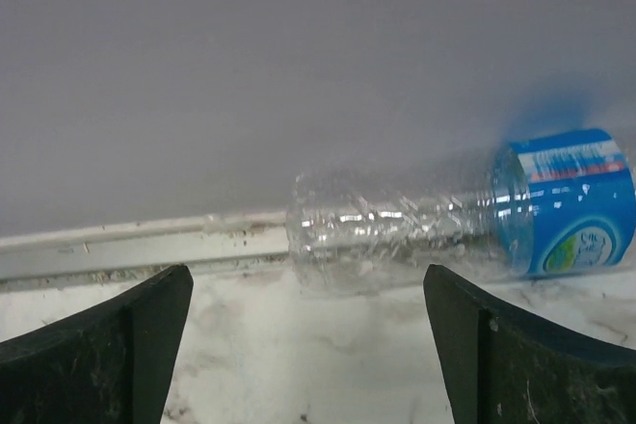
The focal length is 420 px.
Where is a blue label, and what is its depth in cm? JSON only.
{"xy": [561, 175], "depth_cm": 16.7}
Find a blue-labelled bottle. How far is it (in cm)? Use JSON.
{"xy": [575, 202], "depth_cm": 16.4}
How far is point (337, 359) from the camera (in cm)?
21.5
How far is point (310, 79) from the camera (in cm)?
16.2
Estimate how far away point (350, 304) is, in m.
0.23
